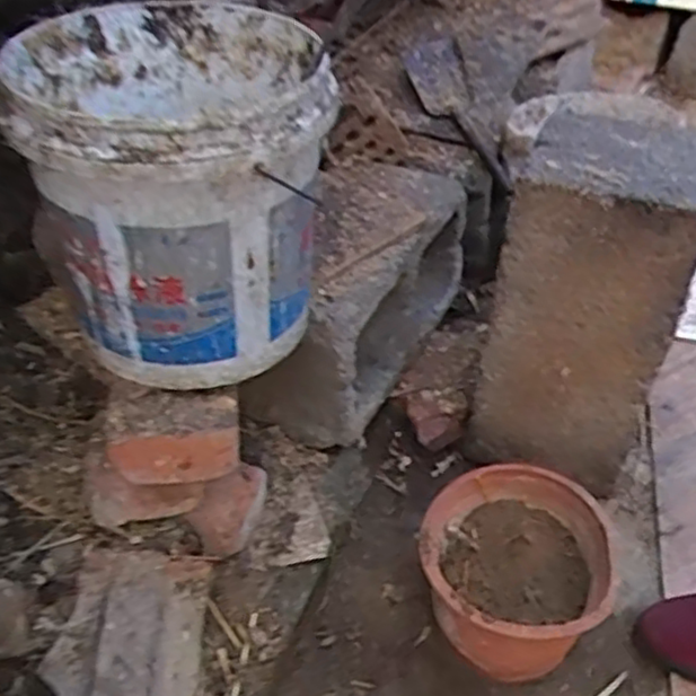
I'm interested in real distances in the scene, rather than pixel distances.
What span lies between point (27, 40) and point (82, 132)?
167 mm

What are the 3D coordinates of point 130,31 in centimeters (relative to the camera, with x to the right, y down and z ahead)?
(-19.5, -28.4, 70.9)

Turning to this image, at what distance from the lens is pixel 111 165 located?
1.772 ft

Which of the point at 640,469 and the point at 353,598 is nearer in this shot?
the point at 353,598

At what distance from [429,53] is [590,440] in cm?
68.2

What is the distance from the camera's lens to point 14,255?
109.2 cm

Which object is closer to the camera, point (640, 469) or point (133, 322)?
point (133, 322)

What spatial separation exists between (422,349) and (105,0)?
0.568m

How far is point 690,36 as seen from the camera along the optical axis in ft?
5.979

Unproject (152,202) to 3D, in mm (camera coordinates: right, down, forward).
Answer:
(-141, -105, 566)

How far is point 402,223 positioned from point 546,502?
14.41 inches

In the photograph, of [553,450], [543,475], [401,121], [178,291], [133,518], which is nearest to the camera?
[178,291]

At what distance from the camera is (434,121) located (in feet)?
3.937

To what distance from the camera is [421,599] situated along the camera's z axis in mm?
831

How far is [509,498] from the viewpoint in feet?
2.626

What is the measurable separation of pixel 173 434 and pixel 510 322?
38.0cm

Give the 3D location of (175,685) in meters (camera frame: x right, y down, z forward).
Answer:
(-0.139, 0.271, 0.620)

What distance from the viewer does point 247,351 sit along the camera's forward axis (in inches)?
27.54

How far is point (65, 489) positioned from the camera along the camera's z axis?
2.455ft

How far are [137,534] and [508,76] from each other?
3.045 feet

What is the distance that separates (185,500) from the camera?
719 mm

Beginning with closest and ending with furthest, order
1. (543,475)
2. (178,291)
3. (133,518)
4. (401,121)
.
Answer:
(178,291) < (133,518) < (543,475) < (401,121)

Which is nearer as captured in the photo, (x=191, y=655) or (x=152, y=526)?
(x=191, y=655)
